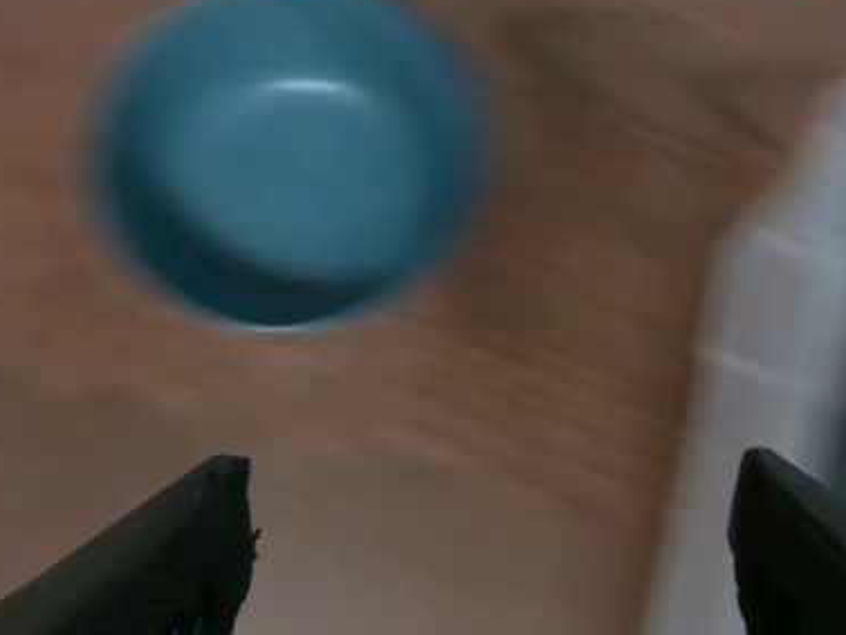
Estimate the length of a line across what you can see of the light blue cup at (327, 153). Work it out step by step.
True size ≈ 16.8 cm
Opposite edges: (95, 153), (485, 153)
Size in pixels = 485 − 95 = 390 px
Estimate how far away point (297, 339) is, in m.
0.353
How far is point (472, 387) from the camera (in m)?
0.356
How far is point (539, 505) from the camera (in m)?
0.344
